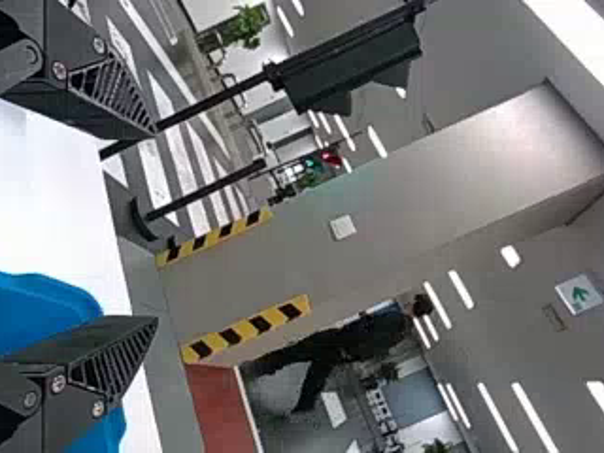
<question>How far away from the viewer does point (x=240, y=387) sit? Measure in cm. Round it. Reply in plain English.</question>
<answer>Looking through the camera, point (x=240, y=387) is about 318 cm away.</answer>
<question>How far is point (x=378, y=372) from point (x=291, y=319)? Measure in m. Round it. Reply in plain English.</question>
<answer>Going straight from point (x=378, y=372) to point (x=291, y=319) covers 8.59 m.</answer>
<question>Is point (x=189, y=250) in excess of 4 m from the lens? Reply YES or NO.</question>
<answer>NO</answer>
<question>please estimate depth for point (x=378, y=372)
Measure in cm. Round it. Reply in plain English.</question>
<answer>Point (x=378, y=372) appears at a camera distance of 1012 cm.</answer>
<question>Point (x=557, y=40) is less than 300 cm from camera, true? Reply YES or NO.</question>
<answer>YES</answer>
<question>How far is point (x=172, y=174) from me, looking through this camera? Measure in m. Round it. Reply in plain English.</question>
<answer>Point (x=172, y=174) has a depth from the camera of 3.79 m.</answer>
